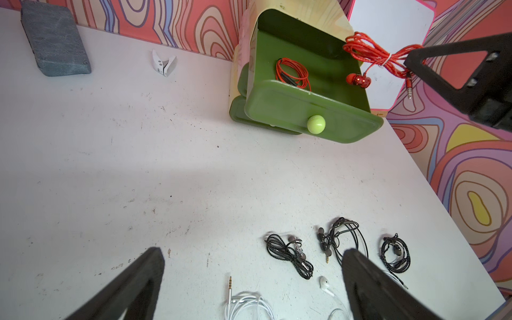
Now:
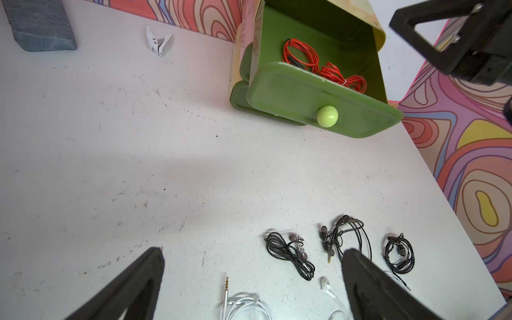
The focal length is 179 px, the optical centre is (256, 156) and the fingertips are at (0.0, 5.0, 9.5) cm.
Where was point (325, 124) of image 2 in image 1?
[314, 131]
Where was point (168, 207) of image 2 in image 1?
[175, 212]
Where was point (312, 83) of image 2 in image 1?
[300, 96]
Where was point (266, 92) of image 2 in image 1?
[261, 106]
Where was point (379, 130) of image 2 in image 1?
[365, 135]
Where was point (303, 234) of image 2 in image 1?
[301, 236]
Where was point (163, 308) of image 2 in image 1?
[171, 307]
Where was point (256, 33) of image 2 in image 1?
[251, 52]
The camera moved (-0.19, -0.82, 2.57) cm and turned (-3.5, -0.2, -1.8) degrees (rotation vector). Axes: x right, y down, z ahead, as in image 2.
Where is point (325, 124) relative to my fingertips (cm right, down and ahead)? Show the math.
Same point in image 1: (314, 131)
Lens distortion: small
Corrected for the turn = (314, 131) rotated by (3.5, 0.2, 1.8) degrees = (316, 122)
Disparity in x = 316 - 325 = -9 px, too small to triangulate
Estimated depth ≈ 21.3 cm
Right of the camera ≈ 8.1 cm
Down from the camera ≈ -3.6 cm
Offset = (right, down, depth) - fingertips = (8.1, -3.6, 21.3) - (0.0, 5.0, 9.5) = (8.1, -8.6, 11.8) cm
Between the fingers? no
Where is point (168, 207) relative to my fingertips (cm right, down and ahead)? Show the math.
Same point in image 1: (175, 212)
Lens distortion: small
Corrected for the turn = (175, 212) rotated by (3.5, 0.2, 1.8) degrees = (176, 198)
Disparity in y = 198 - 207 = -9 px, too small to triangulate
Estimated depth ≈ 26.1 cm
Right of the camera ≈ -12.9 cm
Down from the camera ≈ 6.9 cm
Offset = (right, down, depth) - fingertips = (-12.9, 6.9, 26.1) - (0.0, 5.0, 9.5) = (-12.9, 1.9, 16.6) cm
Between the fingers? no
